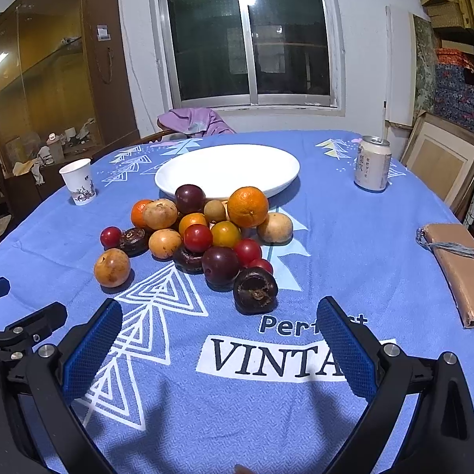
Q: Before grasping, the arm should get the paper cup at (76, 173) into the image centre. Should the camera yaw right or left?
A: left
Q: Which wording, closer to or farther from, turns 'the pale round fruit at (277, 228) is ___ the lens than the paper cup' into a correct statement?
A: closer to
Q: Suppose the image is mirrored across its vertical midline. Is the paper cup then left or right of centre?
A: right
